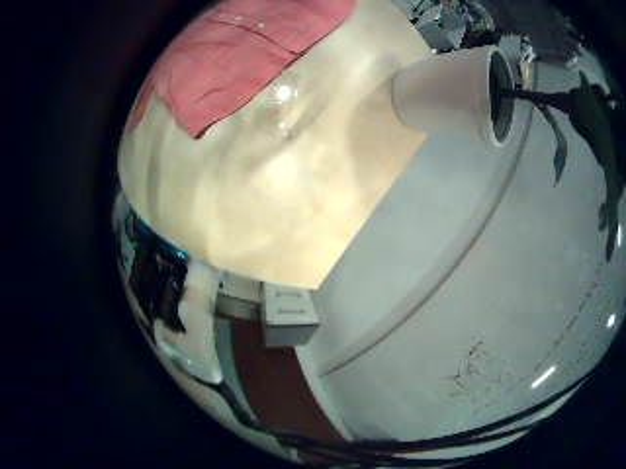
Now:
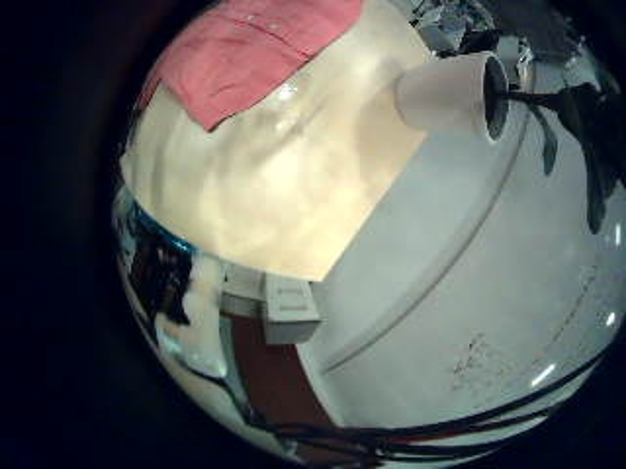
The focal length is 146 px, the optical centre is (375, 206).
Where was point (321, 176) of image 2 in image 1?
[315, 181]
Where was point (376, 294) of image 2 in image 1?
[376, 296]
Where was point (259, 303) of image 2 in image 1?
[258, 306]
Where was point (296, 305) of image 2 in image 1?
[294, 308]
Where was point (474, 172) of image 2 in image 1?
[476, 173]
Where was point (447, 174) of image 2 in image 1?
[447, 175]
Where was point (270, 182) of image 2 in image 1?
[262, 188]
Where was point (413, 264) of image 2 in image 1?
[413, 267]
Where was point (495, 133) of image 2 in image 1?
[501, 134]
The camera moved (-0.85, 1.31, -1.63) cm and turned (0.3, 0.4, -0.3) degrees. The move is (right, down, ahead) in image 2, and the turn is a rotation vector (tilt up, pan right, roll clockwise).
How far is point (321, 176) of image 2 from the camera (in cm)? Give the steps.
Same point in image 1: (315, 181)
Lens distortion: small
Corrected for the turn = (315, 181) rotated by (-0.3, -0.4, 0.3) degrees = (314, 181)
Shift in x = 314 - 321 = -7 px, too small to triangulate
Depth ≈ 30.1 cm
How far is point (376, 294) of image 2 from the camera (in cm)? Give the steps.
Same point in image 1: (376, 296)
Lens distortion: too large to triangulate
Depth ≈ 78.8 cm
